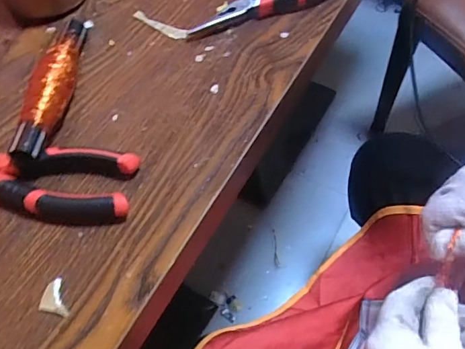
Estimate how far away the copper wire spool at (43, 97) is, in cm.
38.2
